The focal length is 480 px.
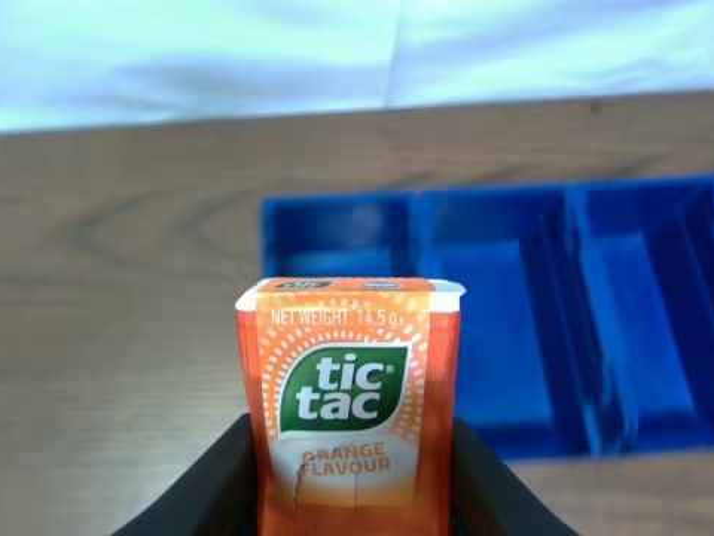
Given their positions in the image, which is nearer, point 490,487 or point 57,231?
point 490,487

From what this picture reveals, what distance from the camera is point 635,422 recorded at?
0.26 m

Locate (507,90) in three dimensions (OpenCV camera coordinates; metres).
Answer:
(0.120, -0.142, 0.388)

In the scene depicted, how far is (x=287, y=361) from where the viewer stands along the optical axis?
0.245ft

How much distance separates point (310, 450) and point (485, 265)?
0.32 m

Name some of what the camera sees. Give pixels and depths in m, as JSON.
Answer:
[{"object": "orange rectangular plastic candy box", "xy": [353, 401], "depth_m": 0.076}]

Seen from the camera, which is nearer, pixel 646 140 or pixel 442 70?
pixel 442 70

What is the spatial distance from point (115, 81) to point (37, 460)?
10.44 inches

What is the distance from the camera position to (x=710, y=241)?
314mm

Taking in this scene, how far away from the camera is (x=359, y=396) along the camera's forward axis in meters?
0.08

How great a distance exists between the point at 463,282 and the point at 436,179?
92mm

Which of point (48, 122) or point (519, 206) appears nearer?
point (519, 206)

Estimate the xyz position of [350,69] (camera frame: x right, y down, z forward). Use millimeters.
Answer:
(-5, -144, 348)

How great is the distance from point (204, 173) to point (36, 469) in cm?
24.1

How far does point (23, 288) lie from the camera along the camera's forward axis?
1.143 feet

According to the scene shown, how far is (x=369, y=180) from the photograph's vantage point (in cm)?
39.6

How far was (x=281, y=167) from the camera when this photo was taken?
395 mm

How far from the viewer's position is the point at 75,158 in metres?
0.39
